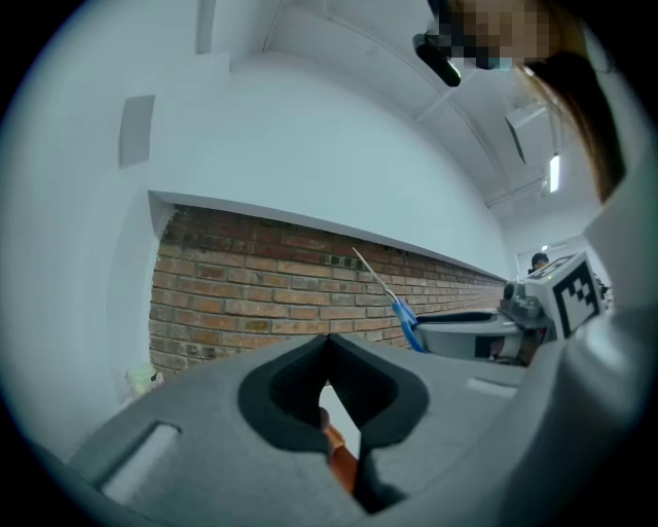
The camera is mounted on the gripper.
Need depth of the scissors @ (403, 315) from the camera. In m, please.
It's about 0.145 m away.
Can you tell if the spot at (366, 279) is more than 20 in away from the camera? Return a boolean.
True
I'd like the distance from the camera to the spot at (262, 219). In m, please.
It's 0.606 m away.
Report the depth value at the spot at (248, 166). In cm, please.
It's roughly 46.4 cm from the lens.
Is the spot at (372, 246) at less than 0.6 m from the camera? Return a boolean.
False
